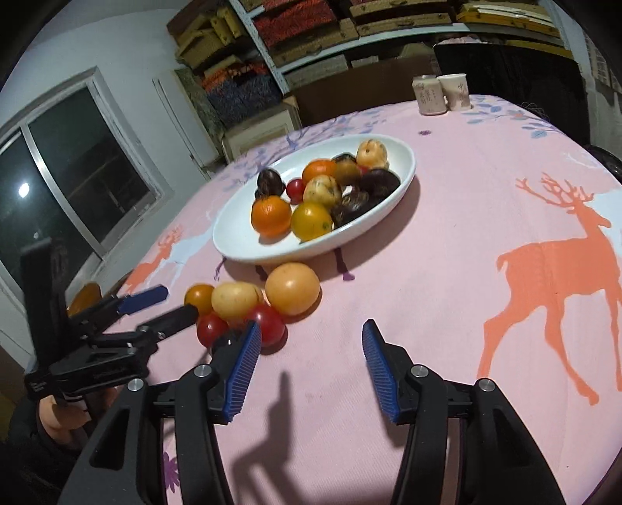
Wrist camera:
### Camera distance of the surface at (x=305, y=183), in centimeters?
~26.7 centimeters

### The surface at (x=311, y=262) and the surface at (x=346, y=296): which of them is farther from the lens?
the surface at (x=311, y=262)

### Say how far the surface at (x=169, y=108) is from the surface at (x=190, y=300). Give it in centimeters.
~168.0 centimeters

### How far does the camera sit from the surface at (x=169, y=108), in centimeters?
~114.5 centimeters

